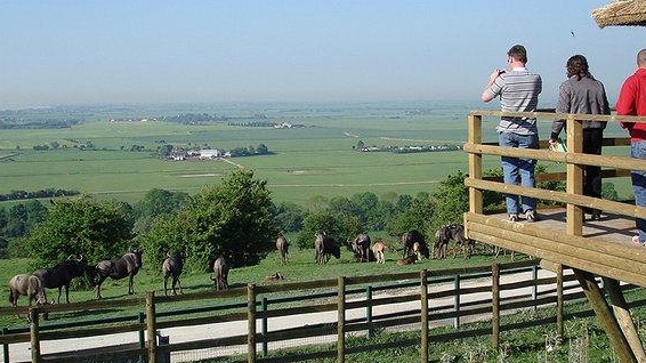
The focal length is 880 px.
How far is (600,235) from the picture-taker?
26.8ft

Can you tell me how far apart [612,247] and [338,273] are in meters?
21.5

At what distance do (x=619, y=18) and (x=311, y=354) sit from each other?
22.0 ft

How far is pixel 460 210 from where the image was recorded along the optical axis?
42727 millimetres

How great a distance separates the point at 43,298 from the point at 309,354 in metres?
13.5

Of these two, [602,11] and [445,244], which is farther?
[445,244]

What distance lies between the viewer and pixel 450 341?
50.4 ft

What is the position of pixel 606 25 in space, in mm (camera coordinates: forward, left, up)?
(9260, -2976, 1635)

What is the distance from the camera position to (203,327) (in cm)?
2053

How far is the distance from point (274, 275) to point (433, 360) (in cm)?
1514

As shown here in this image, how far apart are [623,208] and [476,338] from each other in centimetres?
865

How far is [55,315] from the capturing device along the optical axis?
964 inches

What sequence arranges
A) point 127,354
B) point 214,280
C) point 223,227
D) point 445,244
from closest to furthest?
1. point 127,354
2. point 214,280
3. point 445,244
4. point 223,227

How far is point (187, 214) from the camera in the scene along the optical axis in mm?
44689

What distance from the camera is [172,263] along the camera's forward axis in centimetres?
2778

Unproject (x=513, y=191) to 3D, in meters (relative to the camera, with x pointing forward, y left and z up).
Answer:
(8.57, -1.85, -0.09)

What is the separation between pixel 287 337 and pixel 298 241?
53959 mm

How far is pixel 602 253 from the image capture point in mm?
7756

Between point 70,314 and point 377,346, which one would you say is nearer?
point 377,346

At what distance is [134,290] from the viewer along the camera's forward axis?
32.5m

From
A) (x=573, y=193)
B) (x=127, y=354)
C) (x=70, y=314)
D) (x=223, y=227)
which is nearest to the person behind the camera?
(x=573, y=193)

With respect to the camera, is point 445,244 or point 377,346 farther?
point 445,244

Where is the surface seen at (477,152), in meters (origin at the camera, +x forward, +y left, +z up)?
(9.05, -1.59, 0.30)
